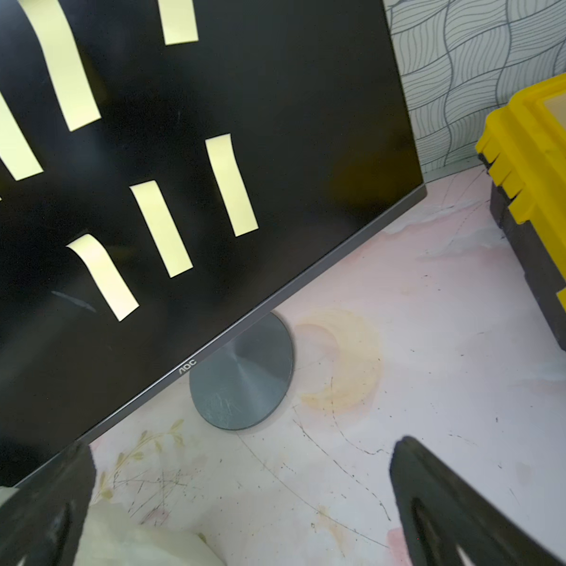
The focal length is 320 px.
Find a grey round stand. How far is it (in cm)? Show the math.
Pixel: (241, 380)
Endpoints: (199, 412), (292, 348)
Span in pixels = √((292 − 199)² + (412 − 348)²) = 113 px
True span ≈ 18.7 cm
Depth = focal length × true span ÷ span in pixels = 320 × 18.7 ÷ 113 = 53.0 cm
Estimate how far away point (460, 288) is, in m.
0.448
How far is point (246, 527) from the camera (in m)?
0.425
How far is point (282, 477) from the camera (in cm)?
43.5
